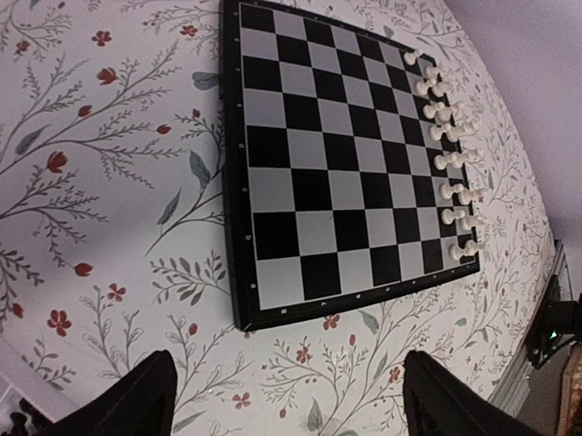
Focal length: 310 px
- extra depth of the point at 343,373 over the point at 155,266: 4.4 cm
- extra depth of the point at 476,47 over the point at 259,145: 27.1 cm
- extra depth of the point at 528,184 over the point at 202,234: 25.6 cm
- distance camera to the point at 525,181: 45.1 cm
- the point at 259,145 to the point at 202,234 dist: 7.3 cm
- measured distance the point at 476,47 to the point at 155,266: 66.7 cm
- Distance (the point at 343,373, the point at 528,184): 50.1 cm
